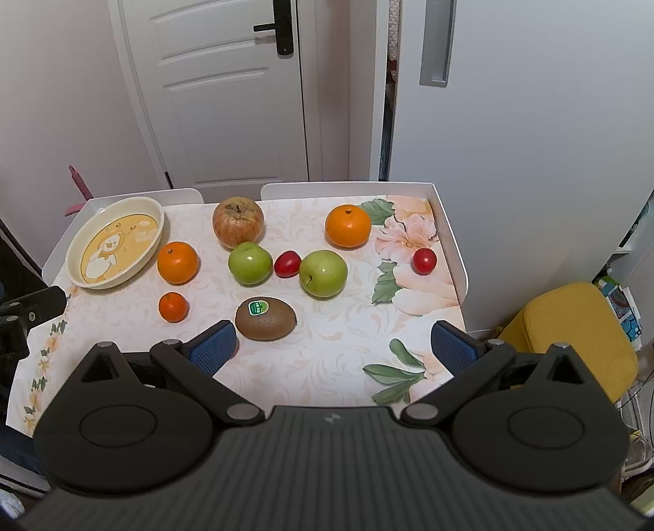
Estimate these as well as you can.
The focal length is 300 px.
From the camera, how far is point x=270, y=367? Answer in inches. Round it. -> around 12 inches
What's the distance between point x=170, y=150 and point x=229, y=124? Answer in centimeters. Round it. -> around 36 centimeters
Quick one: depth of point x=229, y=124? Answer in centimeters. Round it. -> around 125 centimeters
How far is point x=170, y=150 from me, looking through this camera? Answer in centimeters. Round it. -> around 133 centimeters
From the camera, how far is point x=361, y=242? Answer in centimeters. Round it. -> around 40 centimeters
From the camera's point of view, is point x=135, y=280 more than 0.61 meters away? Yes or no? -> no
